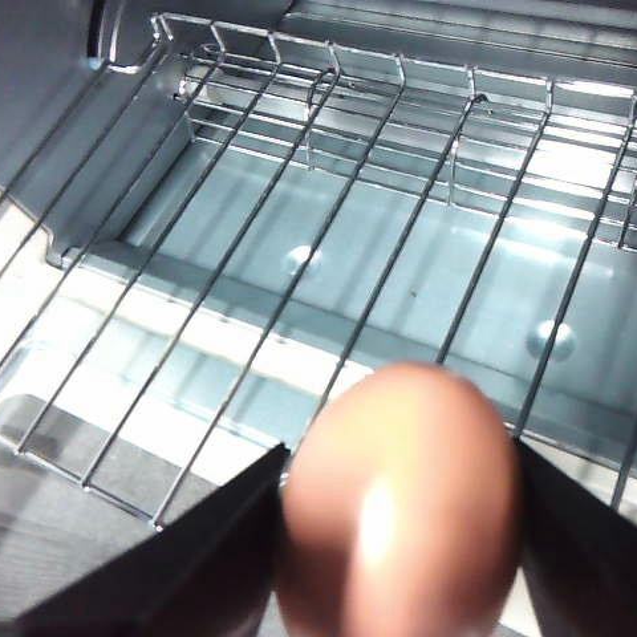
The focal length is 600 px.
Looking at this photo, what's the depth of the egg near (402, 516)?
Approx. 8.4 cm.
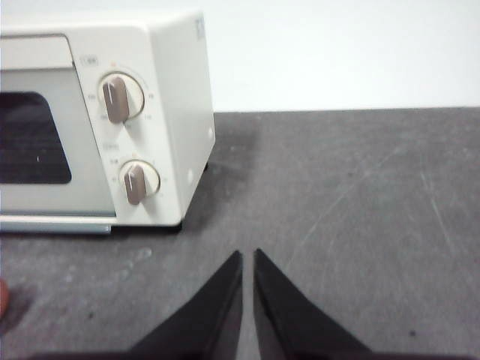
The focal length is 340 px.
Looking at this photo, what's the depth of the egg near (4, 290)?
Approx. 26.5 cm.
